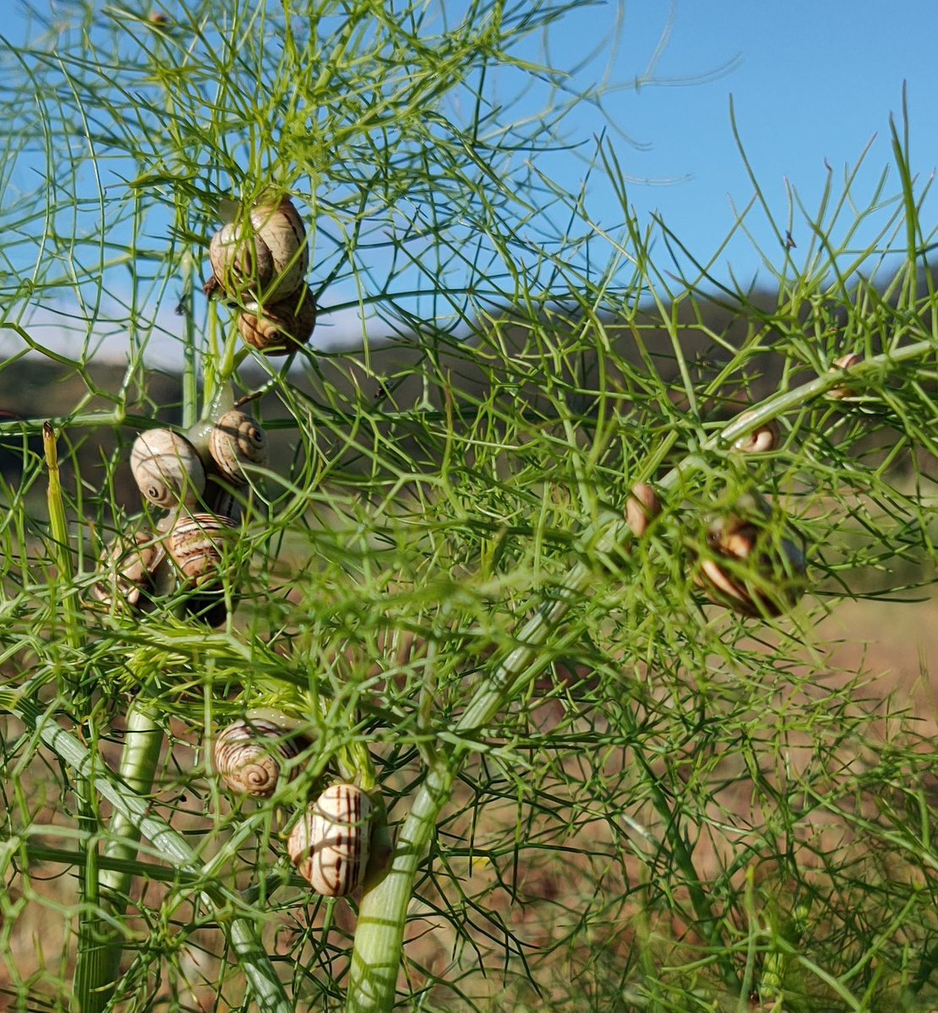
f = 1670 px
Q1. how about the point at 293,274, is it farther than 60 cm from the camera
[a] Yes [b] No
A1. b

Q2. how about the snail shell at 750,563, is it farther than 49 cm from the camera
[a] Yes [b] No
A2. b

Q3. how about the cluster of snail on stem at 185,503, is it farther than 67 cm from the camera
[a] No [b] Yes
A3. a

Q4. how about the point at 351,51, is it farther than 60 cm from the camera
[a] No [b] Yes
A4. a

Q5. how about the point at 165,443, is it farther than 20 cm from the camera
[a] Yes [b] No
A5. a

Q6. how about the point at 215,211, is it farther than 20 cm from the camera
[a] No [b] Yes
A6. b

